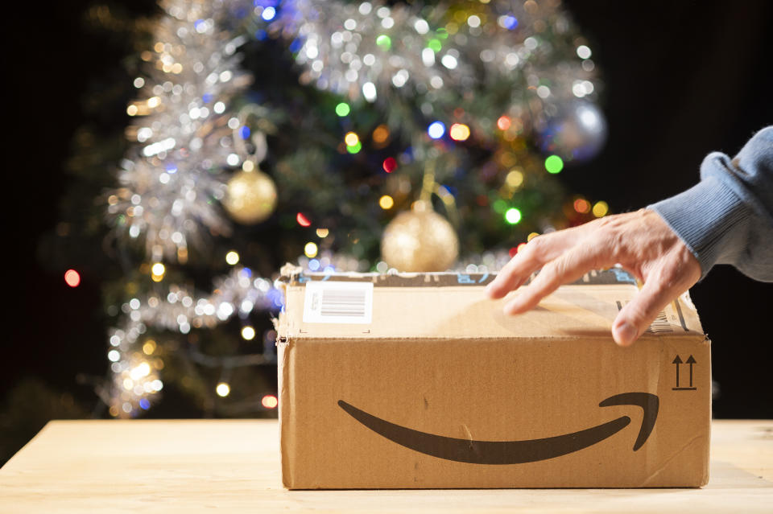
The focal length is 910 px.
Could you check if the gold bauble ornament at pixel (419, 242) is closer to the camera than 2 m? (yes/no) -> yes
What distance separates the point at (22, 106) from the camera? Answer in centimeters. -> 137.4 cm, roughly.
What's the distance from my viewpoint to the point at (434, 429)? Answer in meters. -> Its depth is about 0.602 m.
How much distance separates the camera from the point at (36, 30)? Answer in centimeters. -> Somewhere near 137.4 cm.
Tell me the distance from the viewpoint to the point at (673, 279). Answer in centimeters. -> Roughly 59.4 cm from the viewpoint.
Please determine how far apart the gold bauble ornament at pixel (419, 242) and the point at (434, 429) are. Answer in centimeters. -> Around 46.5 cm.
